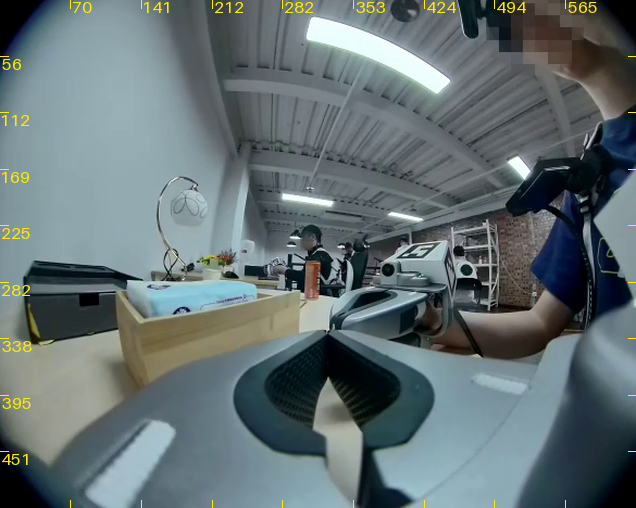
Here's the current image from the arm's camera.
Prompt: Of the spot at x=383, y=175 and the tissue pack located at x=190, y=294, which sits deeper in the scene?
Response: spot at x=383, y=175

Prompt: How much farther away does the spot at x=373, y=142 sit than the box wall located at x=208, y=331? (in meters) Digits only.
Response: 2.40

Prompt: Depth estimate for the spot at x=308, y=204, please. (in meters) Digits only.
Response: 4.73

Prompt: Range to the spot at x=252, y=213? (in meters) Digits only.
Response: 4.57

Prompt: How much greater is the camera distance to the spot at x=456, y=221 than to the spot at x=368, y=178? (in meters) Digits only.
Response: 0.66

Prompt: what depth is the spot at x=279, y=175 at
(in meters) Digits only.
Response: 3.77

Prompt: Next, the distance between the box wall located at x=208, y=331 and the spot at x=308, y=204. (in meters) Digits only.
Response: 4.86

